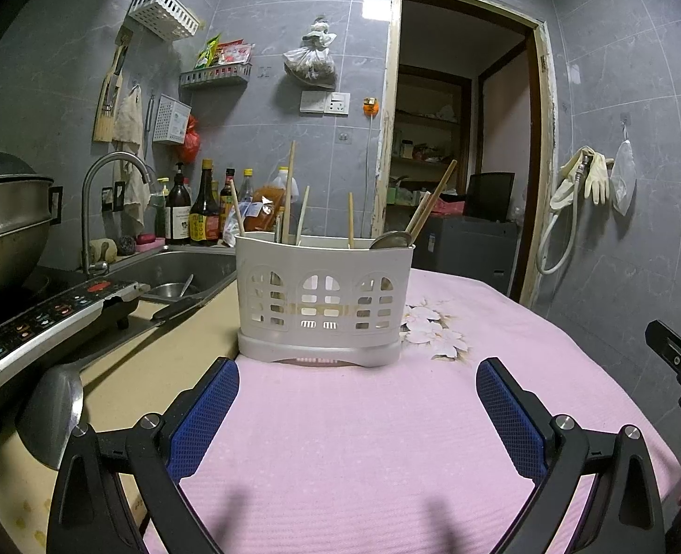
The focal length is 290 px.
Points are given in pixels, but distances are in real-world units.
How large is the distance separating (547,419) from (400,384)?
0.209 m

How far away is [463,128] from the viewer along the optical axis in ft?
6.369

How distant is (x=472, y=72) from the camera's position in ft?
5.721

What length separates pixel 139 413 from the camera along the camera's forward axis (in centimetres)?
17.0

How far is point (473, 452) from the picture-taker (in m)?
0.171

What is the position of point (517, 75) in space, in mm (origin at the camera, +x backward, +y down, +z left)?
(-1192, -1258, -1079)

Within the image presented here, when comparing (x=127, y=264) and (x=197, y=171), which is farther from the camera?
(x=197, y=171)

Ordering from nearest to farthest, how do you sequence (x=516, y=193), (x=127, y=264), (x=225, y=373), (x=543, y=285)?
(x=225, y=373) < (x=127, y=264) < (x=543, y=285) < (x=516, y=193)

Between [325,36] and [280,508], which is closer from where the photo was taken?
[280,508]

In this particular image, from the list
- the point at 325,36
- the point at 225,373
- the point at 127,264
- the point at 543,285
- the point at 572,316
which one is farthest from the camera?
the point at 543,285

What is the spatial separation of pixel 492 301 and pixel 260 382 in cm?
47.2

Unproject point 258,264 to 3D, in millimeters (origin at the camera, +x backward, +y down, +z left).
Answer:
(-267, -12, 79)

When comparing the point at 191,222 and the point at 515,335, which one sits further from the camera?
the point at 191,222

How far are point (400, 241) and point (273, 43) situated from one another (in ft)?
3.448

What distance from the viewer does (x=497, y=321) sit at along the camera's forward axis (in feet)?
1.380

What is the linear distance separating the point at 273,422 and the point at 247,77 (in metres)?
1.074

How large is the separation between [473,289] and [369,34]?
980 mm

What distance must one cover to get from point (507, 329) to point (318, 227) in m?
0.739

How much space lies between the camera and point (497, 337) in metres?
0.366

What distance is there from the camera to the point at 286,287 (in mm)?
268

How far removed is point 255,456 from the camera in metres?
0.161

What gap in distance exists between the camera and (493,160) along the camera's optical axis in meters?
1.671

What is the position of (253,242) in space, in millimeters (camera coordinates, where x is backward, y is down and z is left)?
(-263, -32, 83)
